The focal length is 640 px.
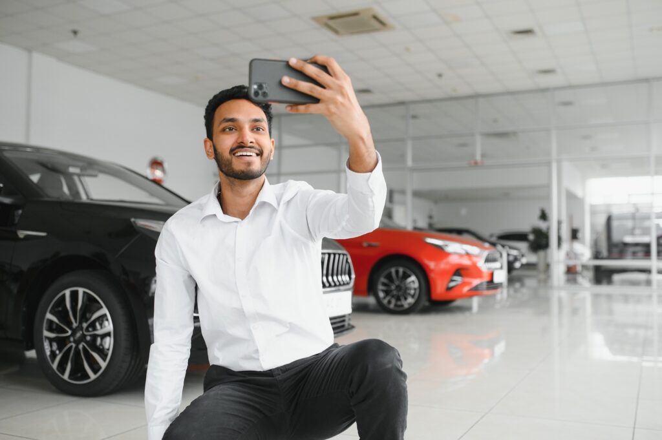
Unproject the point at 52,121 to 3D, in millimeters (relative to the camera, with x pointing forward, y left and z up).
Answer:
(10586, 4619, 1638)

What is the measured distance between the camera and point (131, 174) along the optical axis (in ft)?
13.7

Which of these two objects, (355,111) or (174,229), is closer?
(355,111)

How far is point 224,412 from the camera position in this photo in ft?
5.15

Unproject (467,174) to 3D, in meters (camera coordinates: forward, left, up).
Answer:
(17.48, -3.74, 1.24)

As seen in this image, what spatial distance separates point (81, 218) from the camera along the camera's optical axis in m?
3.22

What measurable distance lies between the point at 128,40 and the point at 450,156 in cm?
845

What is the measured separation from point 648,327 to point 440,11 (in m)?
4.63

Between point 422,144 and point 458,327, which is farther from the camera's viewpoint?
point 422,144

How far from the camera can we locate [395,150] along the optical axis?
15.1 m

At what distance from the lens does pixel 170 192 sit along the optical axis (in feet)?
13.8

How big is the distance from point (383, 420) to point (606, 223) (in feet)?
42.0

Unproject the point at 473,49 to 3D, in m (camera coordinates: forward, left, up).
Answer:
(9.88, -2.20, 2.64)

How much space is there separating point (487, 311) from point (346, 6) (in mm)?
4198

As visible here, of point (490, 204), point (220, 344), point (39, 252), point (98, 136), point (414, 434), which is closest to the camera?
point (220, 344)

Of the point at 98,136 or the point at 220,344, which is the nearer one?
the point at 220,344

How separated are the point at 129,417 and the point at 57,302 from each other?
2.43 ft

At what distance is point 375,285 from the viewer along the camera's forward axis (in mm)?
7062

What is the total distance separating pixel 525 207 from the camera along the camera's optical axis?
2816 centimetres

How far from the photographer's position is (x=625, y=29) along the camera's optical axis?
891 cm

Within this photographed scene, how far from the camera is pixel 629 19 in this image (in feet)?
28.0

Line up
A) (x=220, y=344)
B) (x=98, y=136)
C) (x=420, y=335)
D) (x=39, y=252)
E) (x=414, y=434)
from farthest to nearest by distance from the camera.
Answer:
(x=98, y=136) → (x=420, y=335) → (x=39, y=252) → (x=414, y=434) → (x=220, y=344)

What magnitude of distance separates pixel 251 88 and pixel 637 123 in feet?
41.0
